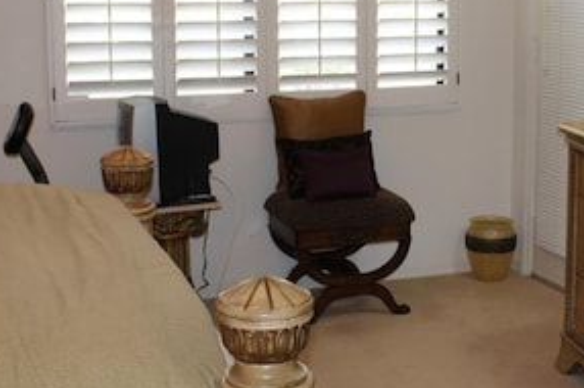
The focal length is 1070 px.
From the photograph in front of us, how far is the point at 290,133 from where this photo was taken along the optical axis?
503 centimetres

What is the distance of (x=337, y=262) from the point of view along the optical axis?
16.8 feet

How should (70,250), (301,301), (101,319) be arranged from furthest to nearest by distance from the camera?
(70,250), (101,319), (301,301)

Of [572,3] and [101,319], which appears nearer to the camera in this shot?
[101,319]

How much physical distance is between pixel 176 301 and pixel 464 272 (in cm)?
350

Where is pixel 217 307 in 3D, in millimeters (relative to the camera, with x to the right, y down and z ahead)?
(-118, 180, 1757)

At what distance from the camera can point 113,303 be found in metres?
2.17

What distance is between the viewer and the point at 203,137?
15.2 feet

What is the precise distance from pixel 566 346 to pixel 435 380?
1.70ft

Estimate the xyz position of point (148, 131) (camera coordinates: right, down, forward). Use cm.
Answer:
(-60, -27, 458)

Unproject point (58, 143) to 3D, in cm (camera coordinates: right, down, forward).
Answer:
(-105, -23, 497)

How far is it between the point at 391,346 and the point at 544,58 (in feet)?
5.53

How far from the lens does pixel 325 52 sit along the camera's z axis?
5.19 meters

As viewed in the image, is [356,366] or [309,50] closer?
[356,366]

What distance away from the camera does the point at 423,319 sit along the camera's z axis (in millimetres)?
4860

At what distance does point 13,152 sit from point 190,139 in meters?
0.79

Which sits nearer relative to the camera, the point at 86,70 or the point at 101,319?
the point at 101,319

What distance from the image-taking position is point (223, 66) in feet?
16.6

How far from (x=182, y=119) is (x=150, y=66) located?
48cm

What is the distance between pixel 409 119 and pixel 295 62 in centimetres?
68

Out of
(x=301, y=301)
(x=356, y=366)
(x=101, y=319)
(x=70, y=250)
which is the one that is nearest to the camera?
(x=301, y=301)

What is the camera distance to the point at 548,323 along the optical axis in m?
4.73

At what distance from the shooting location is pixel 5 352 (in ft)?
6.34
